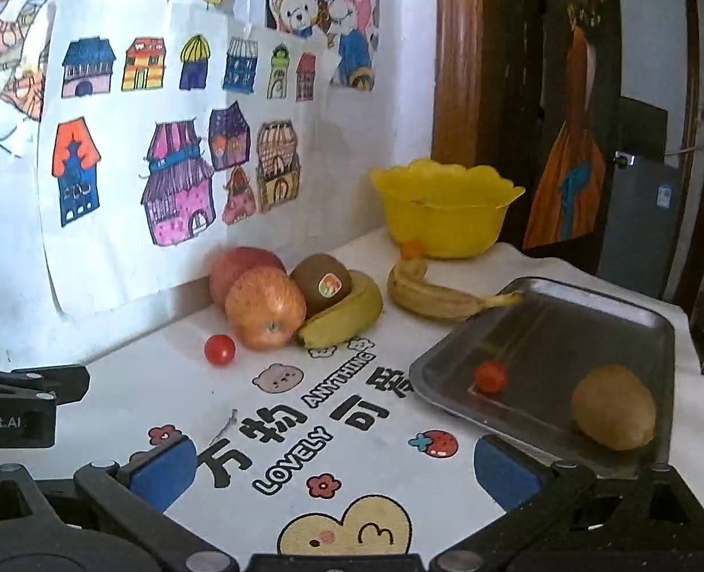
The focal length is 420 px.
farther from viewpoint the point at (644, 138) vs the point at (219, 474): the point at (644, 138)
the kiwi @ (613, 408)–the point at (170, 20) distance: 0.453 m
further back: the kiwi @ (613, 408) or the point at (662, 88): the point at (662, 88)
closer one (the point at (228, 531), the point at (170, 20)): the point at (228, 531)
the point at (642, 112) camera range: 1.778 m
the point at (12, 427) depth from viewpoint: 0.106 m
